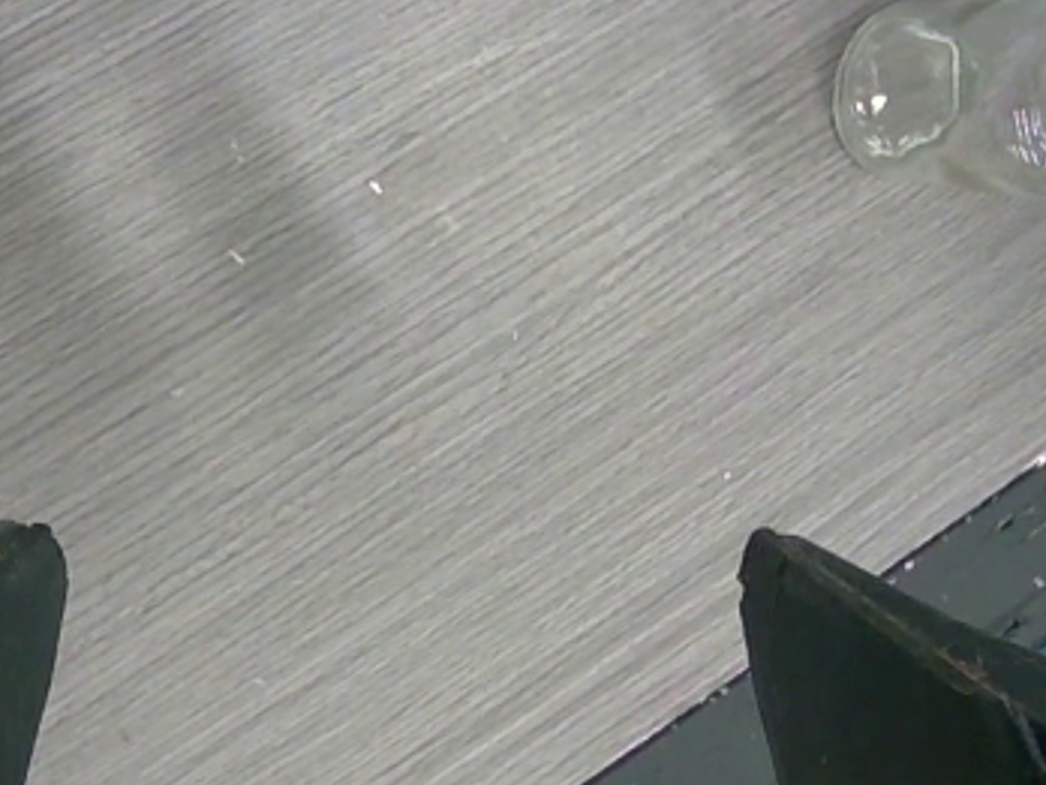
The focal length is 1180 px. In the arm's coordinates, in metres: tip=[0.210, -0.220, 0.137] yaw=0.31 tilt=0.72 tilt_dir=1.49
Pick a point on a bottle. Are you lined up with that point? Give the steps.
Bottle: at (1029, 88)
Spot straight below the gripper: (225, 374)
Error right in the image ≈ 0.160 m
Error up in the image ≈ 0.063 m
Image right, in the arm's axes = (cos(yaw), sin(yaw)) = (cos(0.31), sin(0.31)) = (0.952, 0.305)
Image up, in the arm's axes = (-sin(yaw), cos(yaw)) = (-0.305, 0.952)
Move = error right * image right + error up * image up = 0.160 * (0.952, 0.305) + 0.063 * (-0.305, 0.952) = (0.133, 0.109) m
Target = tip + move = (0.210, -0.220) + (0.133, 0.109) = (0.343, -0.111) m
Length of the move = sqrt(0.133^2 + 0.109^2) = 0.172 m
Lined up (within 0.02 m)? 0.172 >= 0.02, so no
